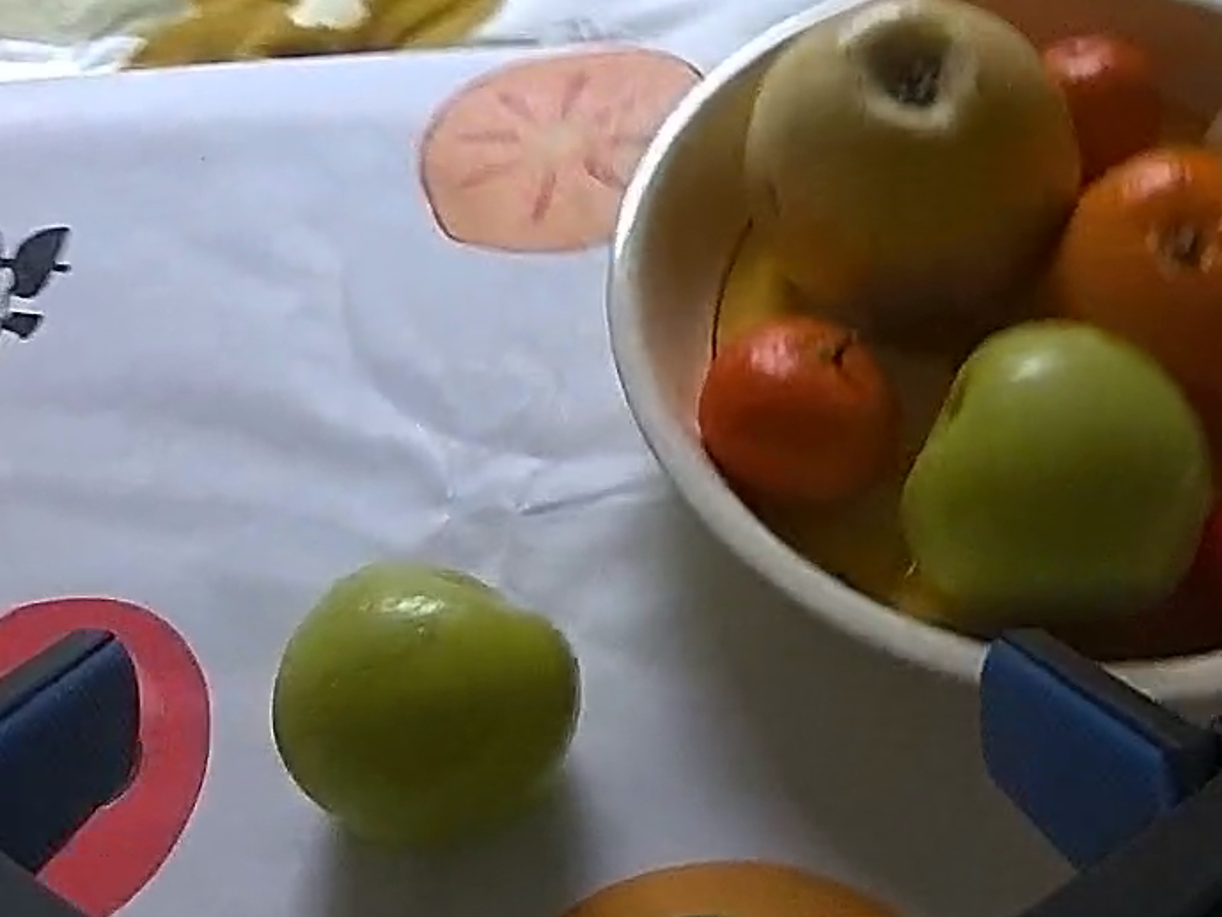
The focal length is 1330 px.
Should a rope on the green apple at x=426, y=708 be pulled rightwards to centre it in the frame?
yes

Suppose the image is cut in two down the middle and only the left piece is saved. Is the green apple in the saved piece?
yes

